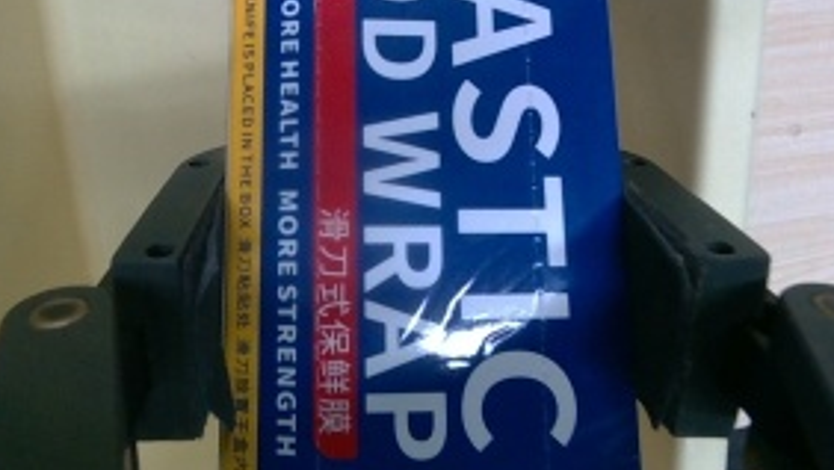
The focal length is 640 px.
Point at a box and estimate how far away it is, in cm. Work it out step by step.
Location: (424, 344)
Edges: (229, 150), (616, 150)
Apparent size = 616 - 229 = 387 px
True size ≈ 5.1 cm
Depth = focal length × true size / apparent size = 640 × 5.1 / 387 = 8.4 cm
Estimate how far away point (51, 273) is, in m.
0.210
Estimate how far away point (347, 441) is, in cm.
7.9
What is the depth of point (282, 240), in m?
0.081
